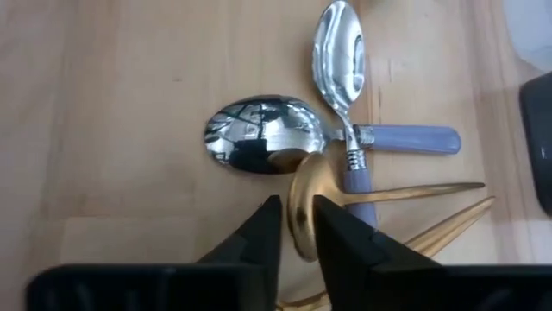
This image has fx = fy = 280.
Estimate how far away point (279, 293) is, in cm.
11.2
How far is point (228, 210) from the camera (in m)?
0.109
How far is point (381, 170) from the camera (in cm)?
15.2
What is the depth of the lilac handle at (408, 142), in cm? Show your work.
Real size ≈ 1.5 cm
Endpoints: (408, 151), (409, 126)
Size in pixels = √((409 − 408)² + (151 − 126)²) = 25 px
Depth = focal length × real size / size in pixels = 280 × 1.5 / 25 = 16.8 cm
